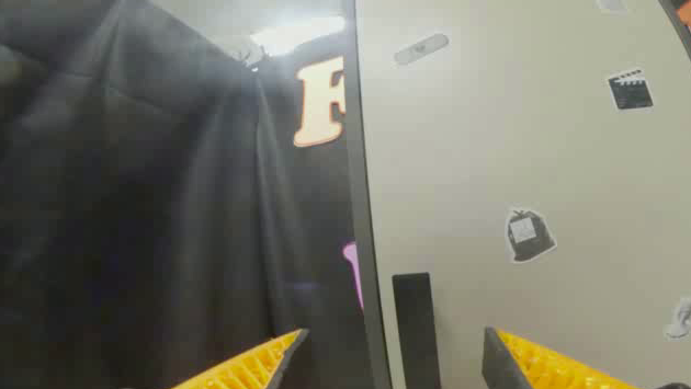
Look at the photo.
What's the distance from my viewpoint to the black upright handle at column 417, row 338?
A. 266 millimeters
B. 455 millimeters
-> A. 266 millimeters
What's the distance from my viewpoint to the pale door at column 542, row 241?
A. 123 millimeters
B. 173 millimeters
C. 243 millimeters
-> C. 243 millimeters
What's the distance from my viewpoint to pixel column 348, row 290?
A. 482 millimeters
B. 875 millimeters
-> B. 875 millimeters
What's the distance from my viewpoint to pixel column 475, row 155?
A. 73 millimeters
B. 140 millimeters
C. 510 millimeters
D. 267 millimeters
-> D. 267 millimeters
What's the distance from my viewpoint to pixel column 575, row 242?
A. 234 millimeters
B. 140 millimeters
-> A. 234 millimeters
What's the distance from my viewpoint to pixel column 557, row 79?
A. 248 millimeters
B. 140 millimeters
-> A. 248 millimeters
